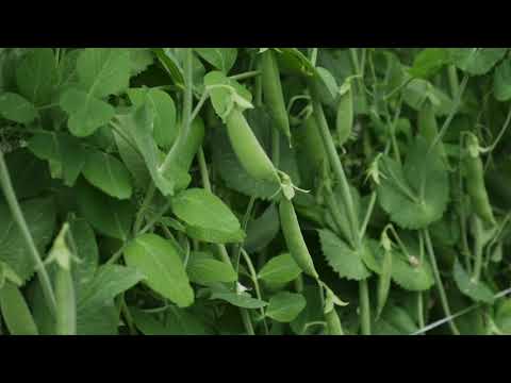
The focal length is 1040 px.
width of the broad green leaf at pixel (414, 187): 2.4 inches
the green pea pod at pixel (274, 92)_width: 0.5 inches
the green pea pod at pixel (274, 92) maximum length: 2.7 inches
measured distance the broad green leaf at pixel (414, 187) to the green pea pod at pixel (274, 92): 8.3 inches
the broad green leaf at pixel (414, 187)-the green pea pod at pixel (274, 92) closer to camera: The green pea pod
